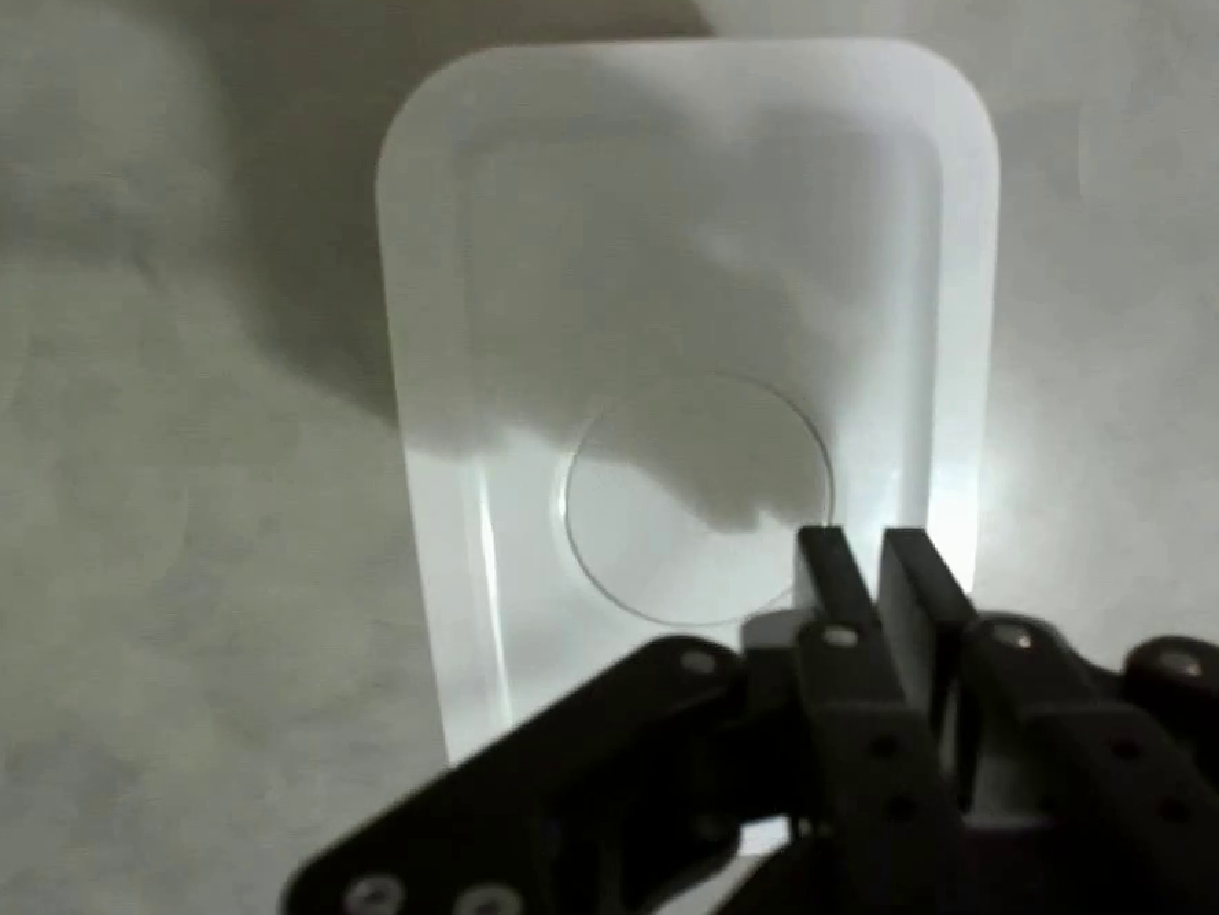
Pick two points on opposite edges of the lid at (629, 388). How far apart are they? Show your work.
Physical size ≈ 10.8 cm
Edge pixels: (398, 414), (989, 348)
Size in pixels = sqrt((989 - 398)^2 + (414 - 348)^2) = 595 px
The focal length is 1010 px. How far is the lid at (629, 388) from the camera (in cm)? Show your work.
Distance = focal length * physical size / size in pixels = 1010 * 10.8 / 595 = 18.3 cm
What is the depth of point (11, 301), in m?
0.318
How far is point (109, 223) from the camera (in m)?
0.313
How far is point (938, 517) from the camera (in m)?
0.194
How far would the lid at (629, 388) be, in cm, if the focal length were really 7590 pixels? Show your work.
Distance = focal length * physical size / size in pixels = 7590 * 10.8 / 595 = 137.8 cm
